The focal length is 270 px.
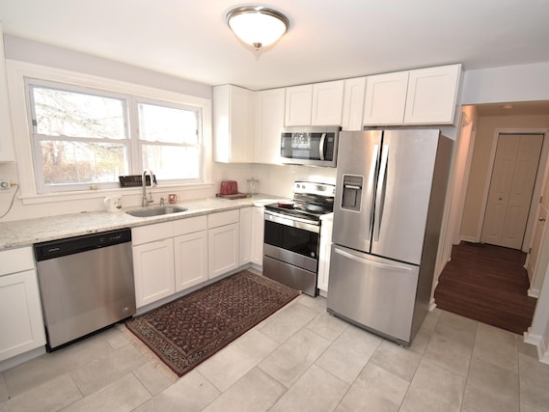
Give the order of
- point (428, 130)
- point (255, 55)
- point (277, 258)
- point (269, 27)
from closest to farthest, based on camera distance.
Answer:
point (269, 27), point (428, 130), point (255, 55), point (277, 258)

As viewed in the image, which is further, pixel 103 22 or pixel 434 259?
pixel 434 259

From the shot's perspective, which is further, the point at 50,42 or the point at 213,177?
the point at 213,177

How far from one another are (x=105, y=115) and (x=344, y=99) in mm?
2497

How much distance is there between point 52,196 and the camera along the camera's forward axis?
2517 millimetres

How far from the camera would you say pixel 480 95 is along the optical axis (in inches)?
96.0

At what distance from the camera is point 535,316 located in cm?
237

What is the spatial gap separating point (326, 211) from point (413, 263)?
1.13m

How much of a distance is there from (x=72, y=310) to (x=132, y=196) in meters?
1.26

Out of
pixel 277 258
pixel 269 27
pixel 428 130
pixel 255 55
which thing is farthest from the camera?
pixel 277 258

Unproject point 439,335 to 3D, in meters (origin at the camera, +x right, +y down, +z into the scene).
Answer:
(1.52, 1.19, 2.49)

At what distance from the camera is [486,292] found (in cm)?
331

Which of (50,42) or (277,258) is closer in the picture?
(50,42)

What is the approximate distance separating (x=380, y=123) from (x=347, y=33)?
1.08 m

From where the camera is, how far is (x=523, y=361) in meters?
2.17

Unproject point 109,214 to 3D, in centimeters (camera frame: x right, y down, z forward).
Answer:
(-158, 8, 267)

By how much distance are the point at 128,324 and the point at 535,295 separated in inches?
178

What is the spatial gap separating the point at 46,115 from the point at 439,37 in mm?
3244

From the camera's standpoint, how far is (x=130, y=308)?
2541mm

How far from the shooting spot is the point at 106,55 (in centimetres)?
260

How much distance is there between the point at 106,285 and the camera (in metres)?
2.35

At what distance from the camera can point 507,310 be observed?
2.93 metres

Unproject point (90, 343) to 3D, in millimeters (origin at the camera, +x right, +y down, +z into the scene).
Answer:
(-1510, 1124, 2293)
